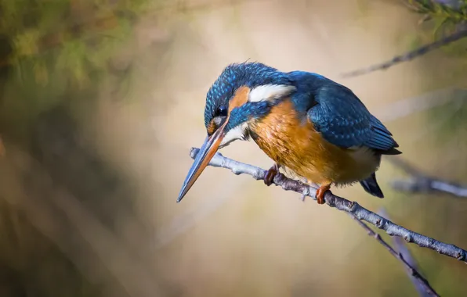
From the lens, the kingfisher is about 12.2 inches away.
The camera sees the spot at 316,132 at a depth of 12.3 inches.
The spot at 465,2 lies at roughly 12.3 inches from the camera.
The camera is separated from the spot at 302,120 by 12.3 inches.
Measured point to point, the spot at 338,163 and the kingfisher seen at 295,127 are 1.0 inches apart.
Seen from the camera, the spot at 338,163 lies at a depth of 12.4 inches.
